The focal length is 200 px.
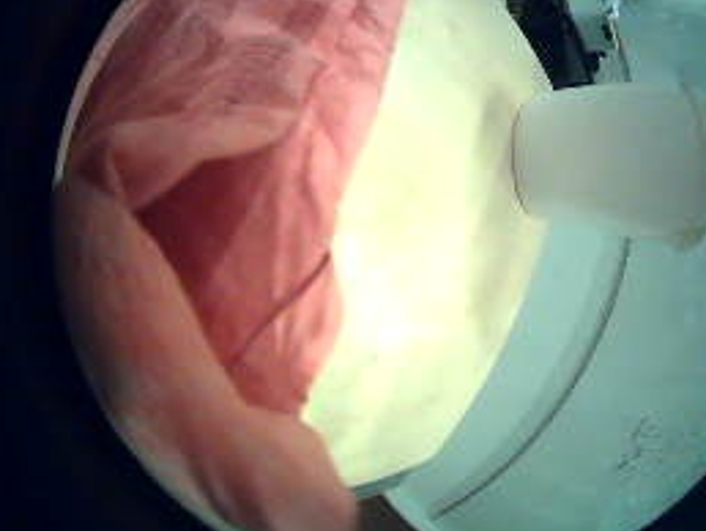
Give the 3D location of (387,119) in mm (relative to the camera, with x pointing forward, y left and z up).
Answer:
(107, -16, 91)

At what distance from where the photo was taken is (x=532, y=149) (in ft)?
0.41

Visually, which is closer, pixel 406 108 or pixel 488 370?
pixel 406 108

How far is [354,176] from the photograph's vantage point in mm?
117

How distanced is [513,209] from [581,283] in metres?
0.60

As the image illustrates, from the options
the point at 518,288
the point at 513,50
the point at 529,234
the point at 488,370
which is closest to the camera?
the point at 513,50

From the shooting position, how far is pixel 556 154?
0.10 meters

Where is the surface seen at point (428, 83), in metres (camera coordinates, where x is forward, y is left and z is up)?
(0.102, -0.045, 0.129)

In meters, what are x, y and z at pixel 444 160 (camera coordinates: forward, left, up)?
(0.130, -0.066, 0.079)

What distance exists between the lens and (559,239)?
0.47 metres

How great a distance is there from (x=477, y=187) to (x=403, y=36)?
0.14m

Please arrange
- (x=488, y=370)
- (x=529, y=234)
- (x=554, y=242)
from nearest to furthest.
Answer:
(x=529, y=234), (x=488, y=370), (x=554, y=242)

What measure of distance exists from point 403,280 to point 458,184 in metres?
0.09

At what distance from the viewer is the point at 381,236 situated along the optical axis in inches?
5.41

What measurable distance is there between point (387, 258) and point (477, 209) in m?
0.10

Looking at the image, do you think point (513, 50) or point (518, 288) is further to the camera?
point (518, 288)

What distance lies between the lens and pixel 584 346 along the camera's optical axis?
0.38 metres

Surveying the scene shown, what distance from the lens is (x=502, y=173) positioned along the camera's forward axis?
15.5cm

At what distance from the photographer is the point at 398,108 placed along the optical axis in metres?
0.11

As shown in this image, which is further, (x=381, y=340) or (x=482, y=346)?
(x=482, y=346)

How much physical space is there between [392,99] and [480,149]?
95 mm

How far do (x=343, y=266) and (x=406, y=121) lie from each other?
4.14 inches

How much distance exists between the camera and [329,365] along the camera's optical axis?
162 millimetres
